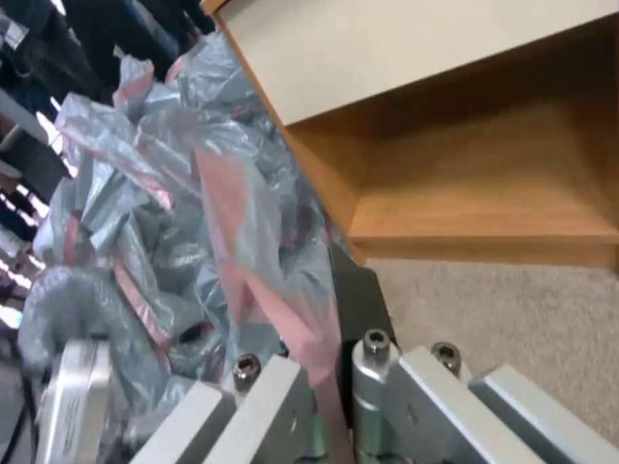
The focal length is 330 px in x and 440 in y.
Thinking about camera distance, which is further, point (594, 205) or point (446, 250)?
point (446, 250)

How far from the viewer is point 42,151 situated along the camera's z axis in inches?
70.71

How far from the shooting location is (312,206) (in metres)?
0.764

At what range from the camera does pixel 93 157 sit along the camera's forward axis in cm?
80.1

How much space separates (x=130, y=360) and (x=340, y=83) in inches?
23.37

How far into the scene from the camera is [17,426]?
1.601 ft

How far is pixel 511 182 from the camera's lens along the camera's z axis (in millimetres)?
488

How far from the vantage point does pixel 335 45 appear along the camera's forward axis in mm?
374

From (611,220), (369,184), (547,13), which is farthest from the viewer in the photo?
(369,184)

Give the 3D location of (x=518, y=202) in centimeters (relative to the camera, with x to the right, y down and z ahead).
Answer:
(29.5, -3.1, 46.8)

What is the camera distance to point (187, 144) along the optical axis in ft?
2.064

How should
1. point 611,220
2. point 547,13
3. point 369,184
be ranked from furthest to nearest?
point 369,184 → point 611,220 → point 547,13

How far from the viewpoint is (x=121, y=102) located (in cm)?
99.4

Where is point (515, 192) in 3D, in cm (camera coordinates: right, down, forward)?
(29.6, -4.3, 47.6)

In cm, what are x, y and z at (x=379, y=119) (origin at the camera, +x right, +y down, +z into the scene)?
(15.3, -18.6, 72.7)

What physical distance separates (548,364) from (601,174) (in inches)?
7.62

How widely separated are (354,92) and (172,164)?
1.188ft

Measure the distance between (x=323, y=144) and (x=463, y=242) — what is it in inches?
9.96

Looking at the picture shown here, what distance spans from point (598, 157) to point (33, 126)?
92.08 inches

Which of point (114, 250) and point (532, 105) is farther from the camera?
point (114, 250)

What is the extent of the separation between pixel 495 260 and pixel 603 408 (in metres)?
0.185

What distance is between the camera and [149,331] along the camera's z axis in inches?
26.17
